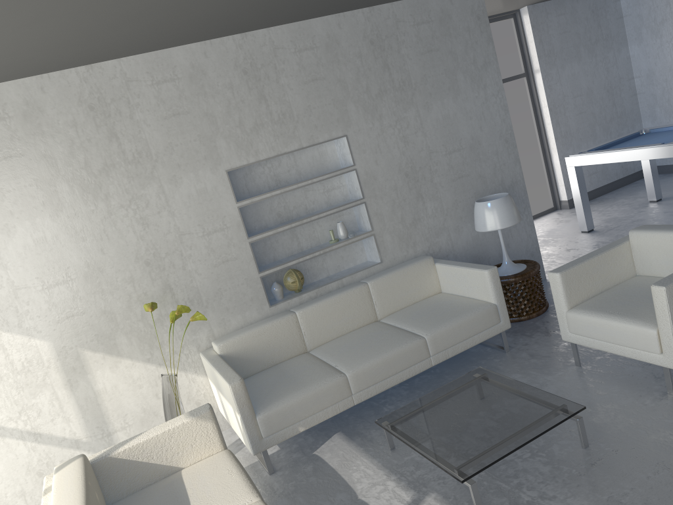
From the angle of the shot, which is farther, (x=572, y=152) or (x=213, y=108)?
(x=572, y=152)

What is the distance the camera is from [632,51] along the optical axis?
24.8ft

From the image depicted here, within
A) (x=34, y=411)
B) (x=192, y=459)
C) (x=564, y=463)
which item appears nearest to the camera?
(x=564, y=463)

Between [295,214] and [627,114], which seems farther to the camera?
[627,114]

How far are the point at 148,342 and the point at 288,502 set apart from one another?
4.63 ft

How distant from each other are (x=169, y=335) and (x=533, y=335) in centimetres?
244

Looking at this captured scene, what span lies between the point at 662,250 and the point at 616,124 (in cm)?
487

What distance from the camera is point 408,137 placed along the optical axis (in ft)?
14.5

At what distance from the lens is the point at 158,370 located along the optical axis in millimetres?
3774

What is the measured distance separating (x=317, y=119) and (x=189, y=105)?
89 centimetres

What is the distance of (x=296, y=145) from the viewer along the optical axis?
4064 mm

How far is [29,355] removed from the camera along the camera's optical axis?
11.4ft

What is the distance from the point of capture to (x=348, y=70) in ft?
13.8

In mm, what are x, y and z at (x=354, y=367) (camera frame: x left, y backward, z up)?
(-107, -3442, -681)

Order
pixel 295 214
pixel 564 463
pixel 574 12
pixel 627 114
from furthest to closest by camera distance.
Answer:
pixel 627 114, pixel 574 12, pixel 295 214, pixel 564 463

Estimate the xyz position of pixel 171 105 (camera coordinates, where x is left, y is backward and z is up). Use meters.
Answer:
(1.05, -3.71, 0.93)

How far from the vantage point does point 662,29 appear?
7.12 metres

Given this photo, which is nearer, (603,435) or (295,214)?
(603,435)

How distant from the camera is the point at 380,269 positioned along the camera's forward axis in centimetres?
440

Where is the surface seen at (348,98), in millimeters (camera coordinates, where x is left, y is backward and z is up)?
(-83, -4207, 1112)

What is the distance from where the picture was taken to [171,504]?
2529 mm

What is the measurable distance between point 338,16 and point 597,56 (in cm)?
468

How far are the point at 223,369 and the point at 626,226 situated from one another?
4.50 meters
